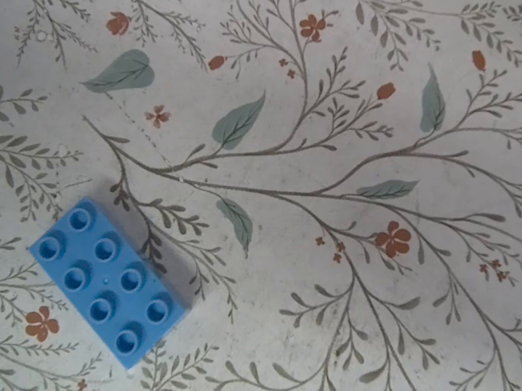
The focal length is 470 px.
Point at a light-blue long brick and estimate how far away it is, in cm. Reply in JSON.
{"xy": [114, 281], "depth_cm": 19.8}
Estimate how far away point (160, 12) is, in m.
0.240
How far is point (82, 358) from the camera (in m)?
0.212
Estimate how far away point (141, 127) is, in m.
0.230
